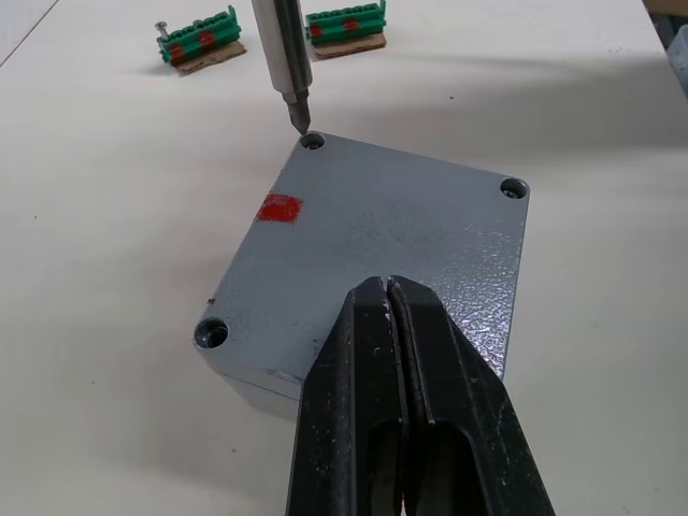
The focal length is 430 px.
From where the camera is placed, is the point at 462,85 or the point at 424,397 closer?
the point at 424,397

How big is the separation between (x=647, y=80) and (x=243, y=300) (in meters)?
0.266

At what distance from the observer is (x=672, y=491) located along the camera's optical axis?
5.07 inches

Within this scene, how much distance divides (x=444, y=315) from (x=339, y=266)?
0.036m

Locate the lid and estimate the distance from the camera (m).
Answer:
(377, 242), 0.113 m

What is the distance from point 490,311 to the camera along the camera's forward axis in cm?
9.8

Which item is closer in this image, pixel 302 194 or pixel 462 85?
pixel 302 194

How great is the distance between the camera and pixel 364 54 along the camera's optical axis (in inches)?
9.94

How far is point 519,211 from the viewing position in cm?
11.9

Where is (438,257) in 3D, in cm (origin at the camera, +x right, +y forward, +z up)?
(2.4, 11.1, 0.0)

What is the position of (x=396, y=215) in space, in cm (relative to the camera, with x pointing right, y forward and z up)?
(1.4, 11.8, 1.2)

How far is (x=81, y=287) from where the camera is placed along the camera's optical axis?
169mm

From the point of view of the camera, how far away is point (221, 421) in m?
0.140

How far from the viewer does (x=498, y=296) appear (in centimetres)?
10.0

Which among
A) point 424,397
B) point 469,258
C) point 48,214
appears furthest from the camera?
point 48,214

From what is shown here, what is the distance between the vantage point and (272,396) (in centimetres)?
11.1

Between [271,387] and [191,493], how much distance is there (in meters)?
0.057

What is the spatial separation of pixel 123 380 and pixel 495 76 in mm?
239
